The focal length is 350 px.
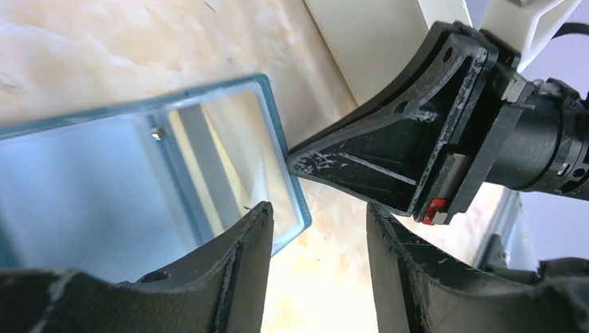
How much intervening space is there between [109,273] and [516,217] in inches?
29.09

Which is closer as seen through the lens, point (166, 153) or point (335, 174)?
point (166, 153)

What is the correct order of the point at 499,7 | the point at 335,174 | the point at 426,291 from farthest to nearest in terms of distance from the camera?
the point at 335,174, the point at 499,7, the point at 426,291

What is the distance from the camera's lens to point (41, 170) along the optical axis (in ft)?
0.452

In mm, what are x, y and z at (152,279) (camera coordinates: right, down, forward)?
(-29, 23, 73)

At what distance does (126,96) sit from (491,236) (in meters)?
0.566

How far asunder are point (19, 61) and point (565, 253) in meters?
0.897

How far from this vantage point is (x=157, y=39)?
175 millimetres

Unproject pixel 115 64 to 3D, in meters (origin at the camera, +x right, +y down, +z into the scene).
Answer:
(-0.080, -0.046, 0.160)

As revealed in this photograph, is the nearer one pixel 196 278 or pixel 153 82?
pixel 196 278

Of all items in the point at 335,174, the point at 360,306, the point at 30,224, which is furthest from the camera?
the point at 360,306

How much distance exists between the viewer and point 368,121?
187mm

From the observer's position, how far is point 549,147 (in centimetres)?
16.7

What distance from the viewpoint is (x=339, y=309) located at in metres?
0.255

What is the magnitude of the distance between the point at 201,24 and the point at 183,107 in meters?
0.050

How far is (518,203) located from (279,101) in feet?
2.188

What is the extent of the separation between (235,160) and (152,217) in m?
0.056

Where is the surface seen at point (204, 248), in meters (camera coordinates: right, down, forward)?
(-0.024, 0.022, 0.096)

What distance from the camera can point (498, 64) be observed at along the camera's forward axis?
15.2 centimetres

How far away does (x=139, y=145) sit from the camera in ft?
0.539

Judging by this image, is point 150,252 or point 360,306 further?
point 360,306

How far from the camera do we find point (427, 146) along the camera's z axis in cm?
18.1

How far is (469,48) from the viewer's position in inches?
5.79
